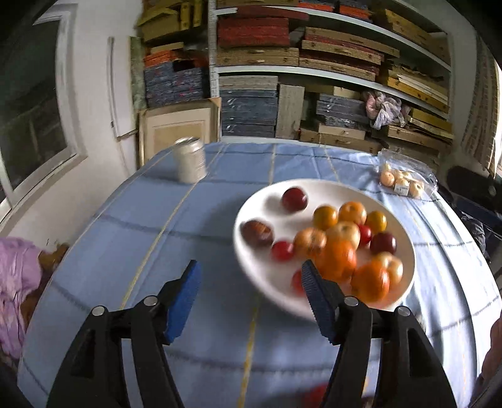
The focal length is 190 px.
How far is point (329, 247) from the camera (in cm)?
18.8
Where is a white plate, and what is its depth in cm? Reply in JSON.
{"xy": [269, 275], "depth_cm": 20.9}
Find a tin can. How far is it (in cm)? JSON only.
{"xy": [189, 149], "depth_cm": 35.1}
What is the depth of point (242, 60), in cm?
93.8
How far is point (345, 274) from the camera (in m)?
0.18
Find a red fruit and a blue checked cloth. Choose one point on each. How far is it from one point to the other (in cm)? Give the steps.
Red fruit: pixel (283, 251), depth: about 21.7 cm
Blue checked cloth: pixel (156, 224), depth: about 29.2 cm
Gap across the image: about 19.7 cm
Depth gap = 29.2 - 21.7 = 7.5 cm
Total distance = sqrt(gap across the image^2 + depth gap^2) = sqrt(19.7^2 + 7.5^2) = 21.1 cm
